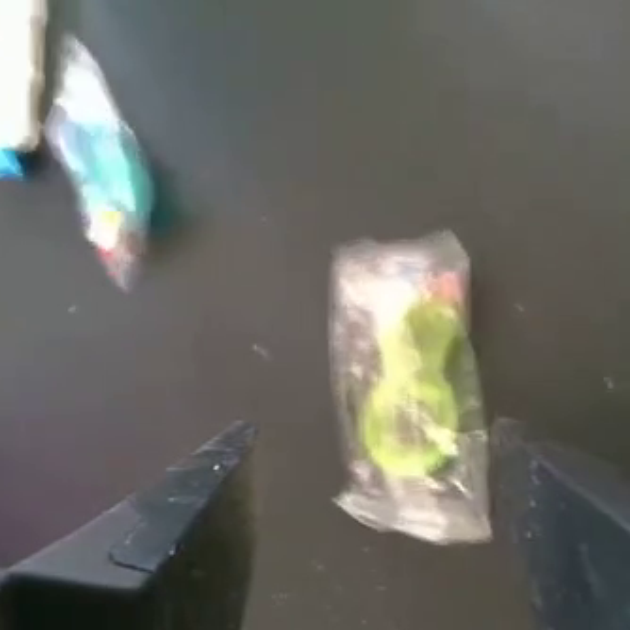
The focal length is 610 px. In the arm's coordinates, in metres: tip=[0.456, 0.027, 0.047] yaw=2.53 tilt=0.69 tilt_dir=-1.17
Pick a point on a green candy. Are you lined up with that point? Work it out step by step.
Green candy: pixel (412, 385)
Spot straight below the gripper: (483, 414)
Offset right in the image ≈ -0.017 m
Offset up in the image ≈ 0.007 m
Image right, in the arm's axes = (cos(yaw), sin(yaw)) = (cos(2.53), sin(2.53)) = (-0.819, 0.574)
Image up, in the arm's axes = (-sin(yaw), cos(yaw)) = (-0.574, -0.819)
Move = offset right * image right + offset up * image up = -0.017 * (-0.819, 0.574) + 0.007 * (-0.574, -0.819) = (0.010, -0.015) m
Target = tip + move = (0.456, 0.027) + (0.010, -0.015) = (0.466, 0.012) m
Length of the move = sqrt(0.010^2 + (-0.015)^2) = 0.018 m
Lined up (within 0.02 m)? 0.018 < 0.02, so yes
